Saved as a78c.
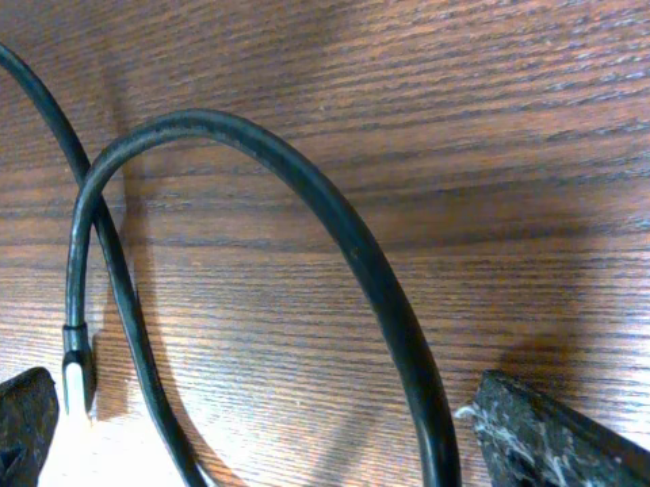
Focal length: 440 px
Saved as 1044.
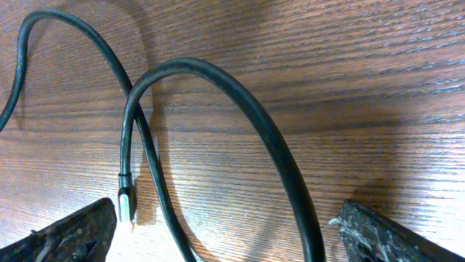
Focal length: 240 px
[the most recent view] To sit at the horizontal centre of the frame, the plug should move right.
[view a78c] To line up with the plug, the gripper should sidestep left.
